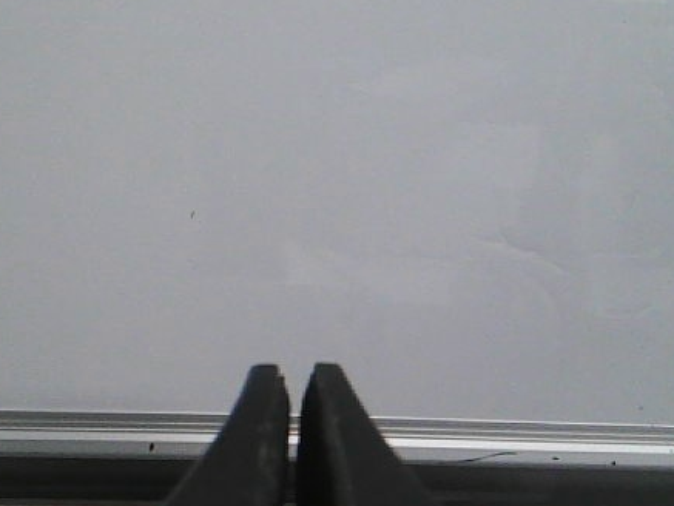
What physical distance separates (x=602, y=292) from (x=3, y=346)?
231 millimetres

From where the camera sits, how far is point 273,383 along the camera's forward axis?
10.3 centimetres

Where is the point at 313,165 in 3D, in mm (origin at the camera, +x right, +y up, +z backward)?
(-8, 32, -273)

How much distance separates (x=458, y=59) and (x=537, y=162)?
49 millimetres

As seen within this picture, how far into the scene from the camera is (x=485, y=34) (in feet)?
0.86

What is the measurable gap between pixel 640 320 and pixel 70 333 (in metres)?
0.22

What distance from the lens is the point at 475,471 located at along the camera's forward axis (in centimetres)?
33.3

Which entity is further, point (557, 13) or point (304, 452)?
point (557, 13)

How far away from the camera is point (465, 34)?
0.855 ft

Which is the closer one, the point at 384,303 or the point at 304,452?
the point at 304,452

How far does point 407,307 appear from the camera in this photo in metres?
0.30

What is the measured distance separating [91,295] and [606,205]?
196 mm

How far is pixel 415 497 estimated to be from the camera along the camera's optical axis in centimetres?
7.9

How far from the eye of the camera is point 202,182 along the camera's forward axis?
0.27 meters

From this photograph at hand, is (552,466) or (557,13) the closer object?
(557,13)

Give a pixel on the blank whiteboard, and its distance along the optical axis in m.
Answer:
(299, 125), 0.267 m

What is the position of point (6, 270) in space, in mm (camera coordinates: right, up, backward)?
(-122, -7, -278)

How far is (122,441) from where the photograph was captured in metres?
0.31
